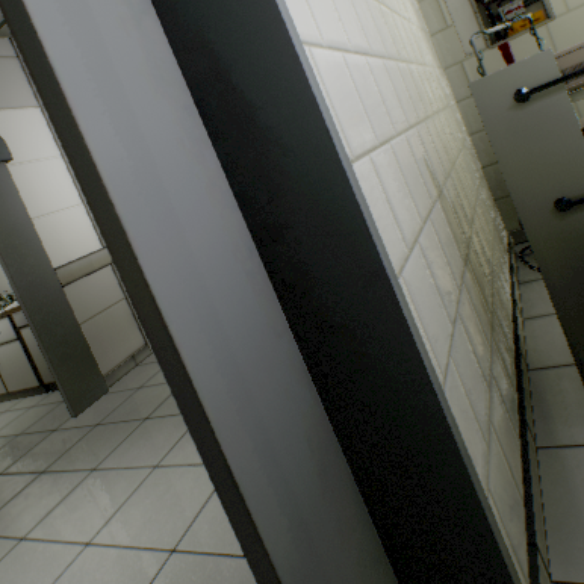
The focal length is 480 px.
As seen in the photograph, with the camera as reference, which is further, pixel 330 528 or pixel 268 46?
pixel 330 528

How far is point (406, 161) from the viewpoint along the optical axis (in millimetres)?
1434

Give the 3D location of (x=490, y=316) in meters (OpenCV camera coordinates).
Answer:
(0.71, 0.07, 1.93)

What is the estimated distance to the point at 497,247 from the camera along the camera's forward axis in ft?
9.43

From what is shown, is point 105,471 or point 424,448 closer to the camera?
point 424,448

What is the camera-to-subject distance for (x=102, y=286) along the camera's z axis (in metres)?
4.34

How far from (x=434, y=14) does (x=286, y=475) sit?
345cm

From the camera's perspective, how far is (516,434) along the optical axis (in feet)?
5.46

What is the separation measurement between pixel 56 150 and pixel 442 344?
419cm

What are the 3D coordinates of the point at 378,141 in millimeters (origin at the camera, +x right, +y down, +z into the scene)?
(210, -380, 1216)

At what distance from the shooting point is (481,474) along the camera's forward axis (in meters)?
1.16

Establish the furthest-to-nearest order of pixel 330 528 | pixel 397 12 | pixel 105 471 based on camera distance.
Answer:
pixel 105 471 > pixel 397 12 > pixel 330 528

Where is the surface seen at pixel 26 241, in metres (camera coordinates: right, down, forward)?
(-2.16, -0.41, 3.64)

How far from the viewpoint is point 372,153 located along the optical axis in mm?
1133

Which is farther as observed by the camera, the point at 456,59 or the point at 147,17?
the point at 456,59

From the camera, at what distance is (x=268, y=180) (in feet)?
3.16

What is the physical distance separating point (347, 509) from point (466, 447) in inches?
11.0

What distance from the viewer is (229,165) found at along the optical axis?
980mm

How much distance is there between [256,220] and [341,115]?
28 centimetres

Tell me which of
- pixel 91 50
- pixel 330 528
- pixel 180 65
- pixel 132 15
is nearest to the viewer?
pixel 91 50

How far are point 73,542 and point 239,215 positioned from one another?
1931 mm

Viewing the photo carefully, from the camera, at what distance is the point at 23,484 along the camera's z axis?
2930 millimetres

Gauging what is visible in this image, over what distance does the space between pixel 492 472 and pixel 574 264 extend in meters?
0.70
